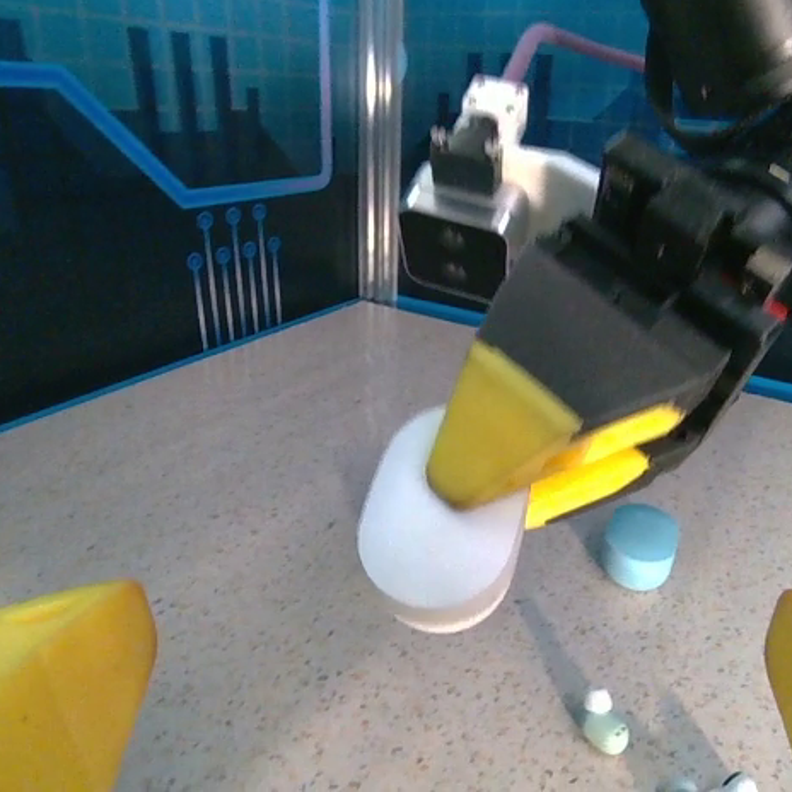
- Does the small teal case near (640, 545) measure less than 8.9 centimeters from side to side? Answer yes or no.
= Yes
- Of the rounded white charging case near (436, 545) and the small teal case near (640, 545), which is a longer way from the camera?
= small teal case
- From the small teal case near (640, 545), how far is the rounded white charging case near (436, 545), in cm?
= 24.7
